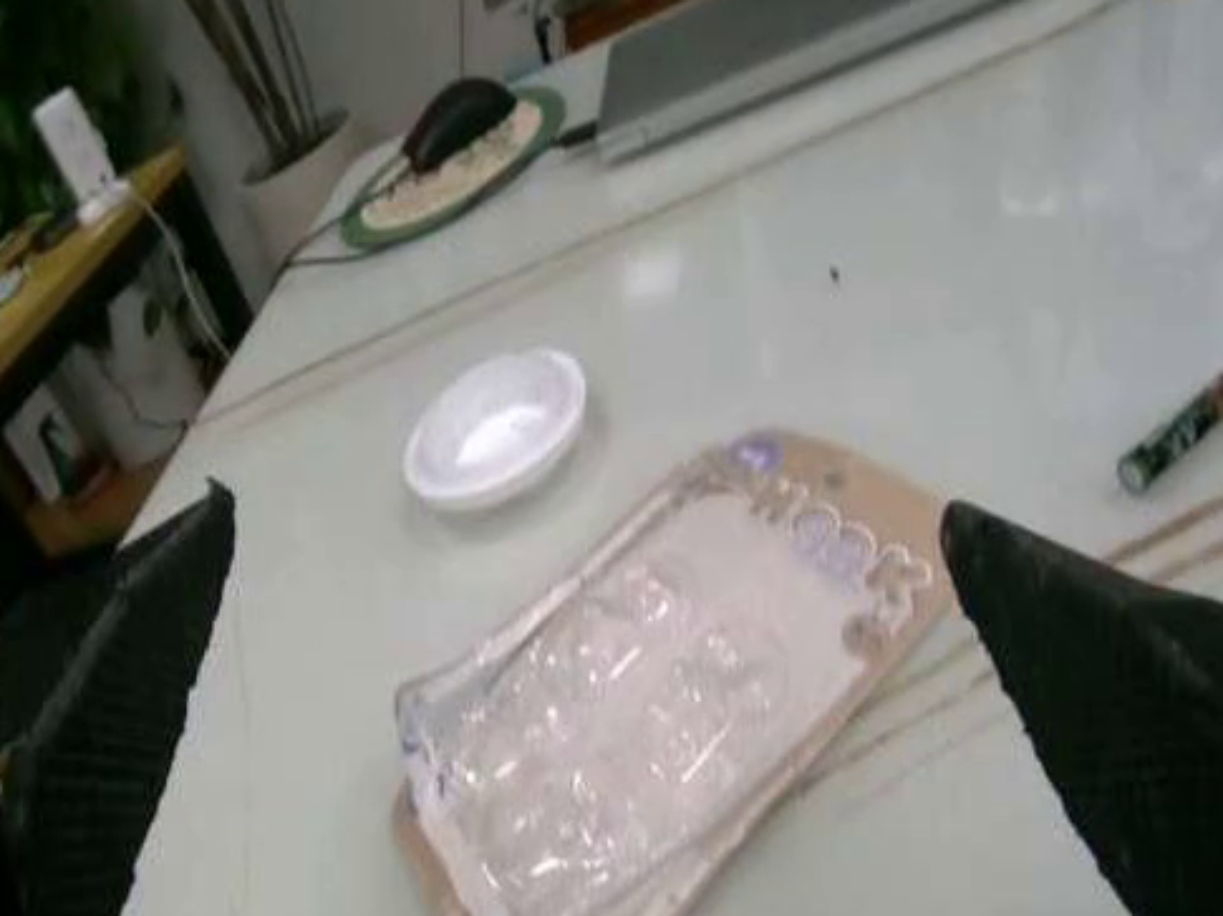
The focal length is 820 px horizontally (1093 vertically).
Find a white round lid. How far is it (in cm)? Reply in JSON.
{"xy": [503, 422], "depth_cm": 41.4}
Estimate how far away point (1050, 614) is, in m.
0.096
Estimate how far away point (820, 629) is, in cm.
26.3
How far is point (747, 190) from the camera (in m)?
0.471
